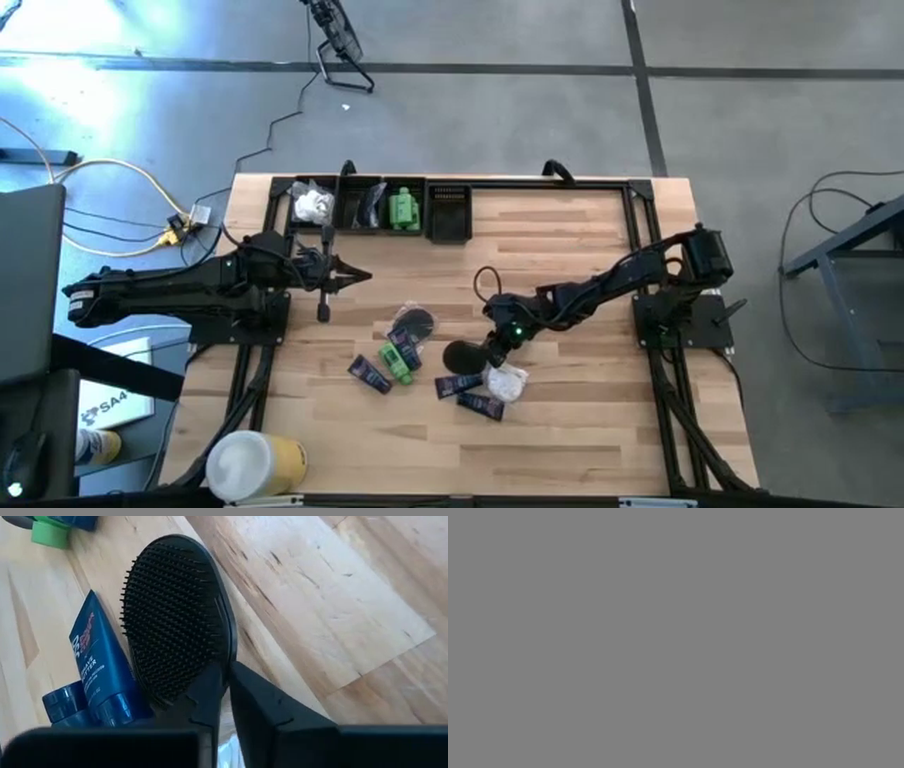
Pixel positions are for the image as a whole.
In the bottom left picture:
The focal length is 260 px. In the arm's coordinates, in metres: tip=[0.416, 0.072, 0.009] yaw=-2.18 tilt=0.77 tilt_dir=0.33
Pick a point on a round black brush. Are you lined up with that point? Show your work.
Round black brush: at (175, 618)
Spot straight below the gripper: (242, 667)
Gap right in the image: about -0.034 m
Gap up in the image: about 0.024 m
Image right, in the arm's axes = (cos(yaw), sin(yaw)) = (cos(-2.18), sin(-2.18)) = (-0.572, -0.820)
Image up, in the arm's axes = (-sin(yaw), cos(yaw)) = (0.820, -0.572)
Move = gap right * image right + gap up * image up = -0.034 * (-0.572, -0.820) + 0.024 * (0.820, -0.572) = (0.039, 0.014) m
Target = tip + move = (0.416, 0.072) + (0.039, 0.014) = (0.455, 0.086) m
Length of the move = sqrt(0.039^2 + 0.014^2) = 0.041 m
Lined up (within 0.02 m)? 0.041 >= 0.02, so no
